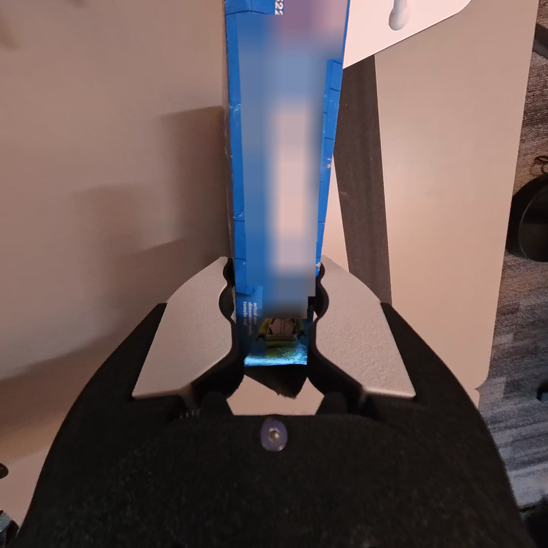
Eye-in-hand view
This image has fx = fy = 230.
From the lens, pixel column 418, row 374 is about 6.6 cm away.
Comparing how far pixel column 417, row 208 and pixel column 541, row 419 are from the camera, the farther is pixel column 541, row 419.
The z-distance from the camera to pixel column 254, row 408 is 31.9 cm.
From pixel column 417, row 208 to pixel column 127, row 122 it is 29.3 cm.
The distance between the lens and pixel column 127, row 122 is 19.9 cm.
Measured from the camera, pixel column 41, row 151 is 19.9 cm away.
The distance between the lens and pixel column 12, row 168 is 20.1 cm.
